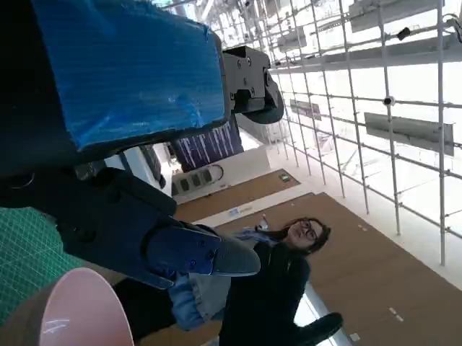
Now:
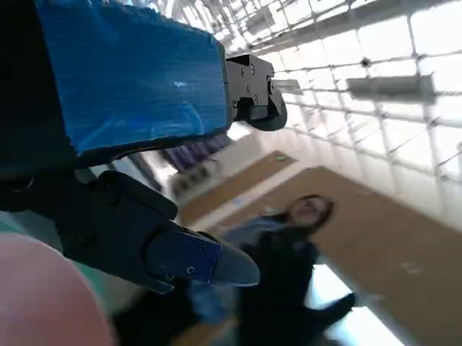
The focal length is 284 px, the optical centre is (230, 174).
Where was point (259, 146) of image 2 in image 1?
[265, 162]
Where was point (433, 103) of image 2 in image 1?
[449, 153]
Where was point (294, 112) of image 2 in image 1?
[309, 135]
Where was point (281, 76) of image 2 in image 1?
[303, 98]
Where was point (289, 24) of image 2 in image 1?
[320, 49]
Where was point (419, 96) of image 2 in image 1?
[437, 143]
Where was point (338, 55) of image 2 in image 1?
[363, 88]
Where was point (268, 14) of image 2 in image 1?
[302, 36]
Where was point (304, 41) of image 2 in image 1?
[331, 68]
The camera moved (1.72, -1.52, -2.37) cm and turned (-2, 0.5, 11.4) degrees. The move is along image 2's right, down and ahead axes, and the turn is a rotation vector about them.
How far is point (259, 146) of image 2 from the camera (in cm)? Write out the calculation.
Match in image 1: (265, 162)
Lens distortion: small
With the camera's turn undone = (265, 162) rotated by (2, -0.5, -11.4) degrees = (259, 146)
Disparity in x = 259 - 259 = 0 px, too small to triangulate
Depth by eye ≈ 479.8 cm
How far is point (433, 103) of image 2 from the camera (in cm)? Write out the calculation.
Match in image 1: (449, 153)
Lens distortion: small
With the camera's turn undone = (449, 153) rotated by (2, -0.5, -11.4) degrees = (437, 101)
Disparity in x = 437 - 433 = 4 px, too small to triangulate
Depth by eye ≈ 229.3 cm
